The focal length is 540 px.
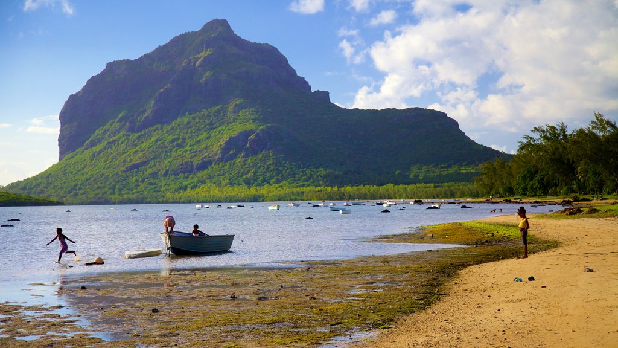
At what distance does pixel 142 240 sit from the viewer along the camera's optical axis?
54.1 metres

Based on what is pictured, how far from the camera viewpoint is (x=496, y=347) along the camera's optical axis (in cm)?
1075

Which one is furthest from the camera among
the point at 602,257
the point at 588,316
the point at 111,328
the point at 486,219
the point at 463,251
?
the point at 486,219

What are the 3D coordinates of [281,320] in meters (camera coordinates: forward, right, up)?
(14.58, -0.74, -3.97)

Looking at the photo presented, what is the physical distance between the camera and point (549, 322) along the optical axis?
12.1 m

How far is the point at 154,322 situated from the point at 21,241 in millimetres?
49890

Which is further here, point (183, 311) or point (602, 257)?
point (602, 257)

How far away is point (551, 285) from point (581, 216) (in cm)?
3668

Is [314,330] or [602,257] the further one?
[602,257]

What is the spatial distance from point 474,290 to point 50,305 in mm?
14065

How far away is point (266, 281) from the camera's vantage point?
74.0 feet

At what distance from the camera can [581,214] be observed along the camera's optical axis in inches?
1965

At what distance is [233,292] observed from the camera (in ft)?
64.9

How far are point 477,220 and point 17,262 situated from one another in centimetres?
4417

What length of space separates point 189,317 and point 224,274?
10.4 metres

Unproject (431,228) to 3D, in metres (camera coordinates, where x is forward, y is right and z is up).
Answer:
(55.81, 12.74, -5.60)

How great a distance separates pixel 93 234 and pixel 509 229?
50.7 m

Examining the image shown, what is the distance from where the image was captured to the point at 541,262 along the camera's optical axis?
21234 millimetres

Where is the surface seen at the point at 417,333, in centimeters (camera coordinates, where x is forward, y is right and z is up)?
(1260, 255, -373)

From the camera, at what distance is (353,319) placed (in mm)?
14367

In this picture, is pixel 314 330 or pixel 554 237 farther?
pixel 554 237

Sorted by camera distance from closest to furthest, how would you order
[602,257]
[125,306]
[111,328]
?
[111,328] → [125,306] → [602,257]

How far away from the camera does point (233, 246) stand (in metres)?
44.7
